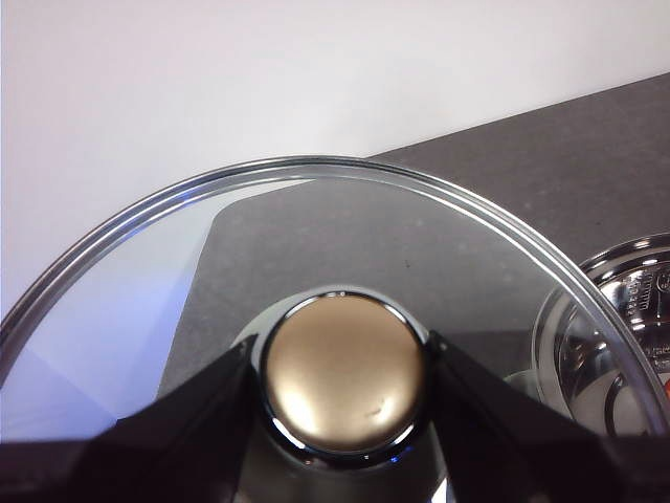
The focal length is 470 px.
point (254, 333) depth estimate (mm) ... 126
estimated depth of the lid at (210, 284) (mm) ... 743
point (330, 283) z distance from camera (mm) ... 653
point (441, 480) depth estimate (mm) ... 121
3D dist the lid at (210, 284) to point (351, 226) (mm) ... 246
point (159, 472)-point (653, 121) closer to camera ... point (159, 472)
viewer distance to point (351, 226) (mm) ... 668
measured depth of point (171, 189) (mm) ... 174
